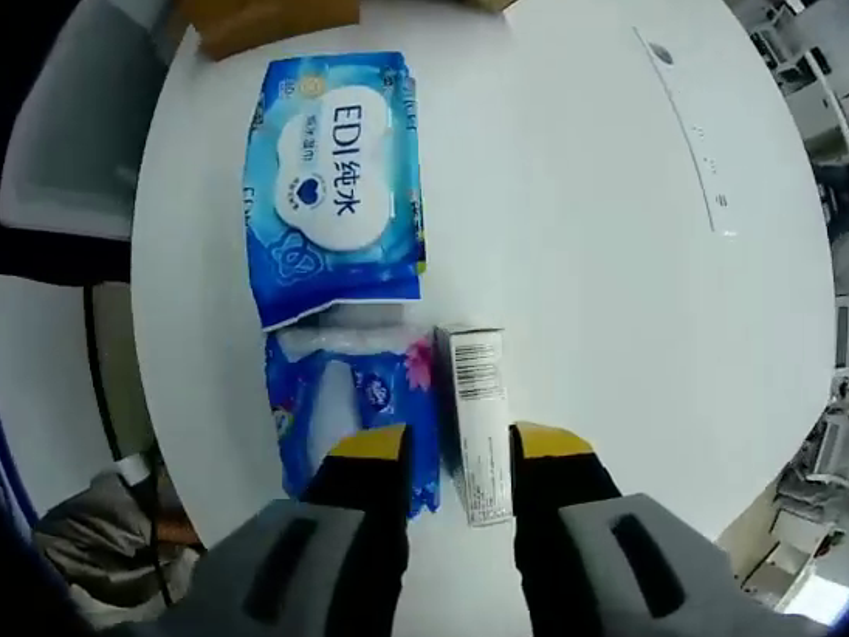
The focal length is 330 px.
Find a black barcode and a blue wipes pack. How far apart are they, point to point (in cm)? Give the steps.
Black barcode: at (477, 369), depth: about 15.4 cm
Blue wipes pack: at (329, 183), depth: about 17.6 cm
Difference in the image plane: about 13.2 cm
Depth difference = 17.6 - 15.4 = 2.2 cm
Total distance = sqrt(difference in the image plane^2 + depth difference^2) = sqrt(13.2^2 + 2.2^2) = 13.4 cm
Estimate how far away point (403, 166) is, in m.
0.182
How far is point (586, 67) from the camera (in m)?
0.260
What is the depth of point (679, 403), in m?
0.243
